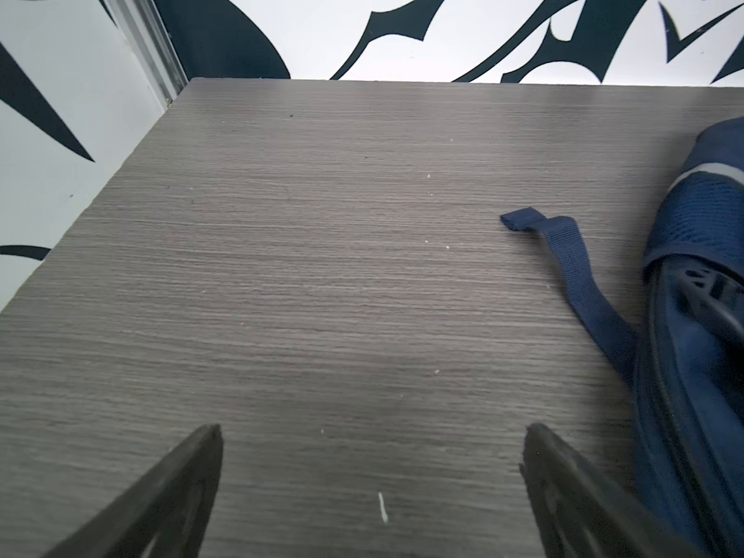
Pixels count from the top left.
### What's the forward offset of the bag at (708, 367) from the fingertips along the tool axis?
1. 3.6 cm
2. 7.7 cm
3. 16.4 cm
1

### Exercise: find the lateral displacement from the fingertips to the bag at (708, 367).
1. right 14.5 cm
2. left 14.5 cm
1

